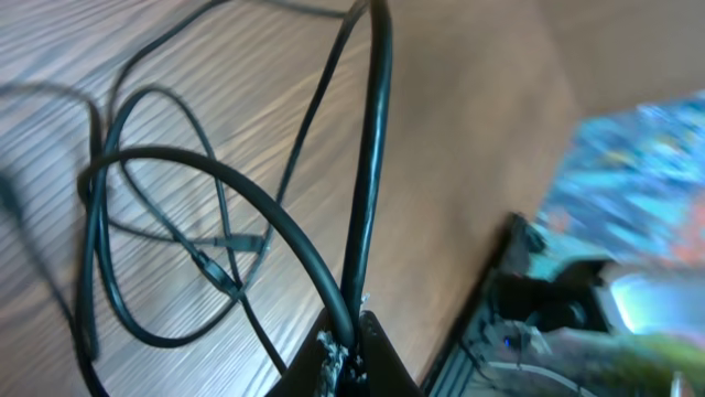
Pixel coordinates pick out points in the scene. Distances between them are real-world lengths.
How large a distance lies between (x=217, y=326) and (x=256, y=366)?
53 mm

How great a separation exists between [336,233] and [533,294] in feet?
0.829

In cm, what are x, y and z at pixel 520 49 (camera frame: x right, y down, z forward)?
(31.0, -27.8, 65.9)

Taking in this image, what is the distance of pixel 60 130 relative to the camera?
24.9 cm

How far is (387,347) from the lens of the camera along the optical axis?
7.0cm

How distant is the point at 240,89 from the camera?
0.330m

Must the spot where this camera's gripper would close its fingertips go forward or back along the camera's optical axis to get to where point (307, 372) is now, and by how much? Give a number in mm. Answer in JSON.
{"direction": "back", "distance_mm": 34}

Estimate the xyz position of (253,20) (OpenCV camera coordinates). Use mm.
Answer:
(-96, -173, 343)

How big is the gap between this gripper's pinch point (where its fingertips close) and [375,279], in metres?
0.320

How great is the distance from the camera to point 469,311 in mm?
491

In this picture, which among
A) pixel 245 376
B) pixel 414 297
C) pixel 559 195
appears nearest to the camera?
pixel 245 376

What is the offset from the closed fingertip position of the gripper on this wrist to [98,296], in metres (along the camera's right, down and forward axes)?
(-0.182, 0.036, 0.159)

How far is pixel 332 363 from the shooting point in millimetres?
70

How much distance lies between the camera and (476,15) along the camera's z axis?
57.7cm

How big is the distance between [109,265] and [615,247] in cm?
122.8

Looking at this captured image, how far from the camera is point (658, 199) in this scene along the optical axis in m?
0.871

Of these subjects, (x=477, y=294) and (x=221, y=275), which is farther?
(x=477, y=294)

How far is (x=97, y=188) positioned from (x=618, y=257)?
1272 millimetres

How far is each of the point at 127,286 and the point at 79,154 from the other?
0.101 meters

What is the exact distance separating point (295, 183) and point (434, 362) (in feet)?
0.965

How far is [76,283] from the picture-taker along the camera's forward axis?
24.8cm

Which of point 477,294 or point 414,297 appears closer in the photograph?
point 414,297

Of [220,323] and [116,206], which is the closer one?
[116,206]

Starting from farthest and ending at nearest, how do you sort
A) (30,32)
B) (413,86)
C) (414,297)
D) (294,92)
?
(413,86) > (414,297) > (294,92) > (30,32)

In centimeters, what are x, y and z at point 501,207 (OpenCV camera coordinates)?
(24.1, 1.4, 58.1)

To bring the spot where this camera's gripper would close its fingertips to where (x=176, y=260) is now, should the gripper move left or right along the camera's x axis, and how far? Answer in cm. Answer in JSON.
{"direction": "left", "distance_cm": 14.1}

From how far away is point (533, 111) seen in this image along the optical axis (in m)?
0.671
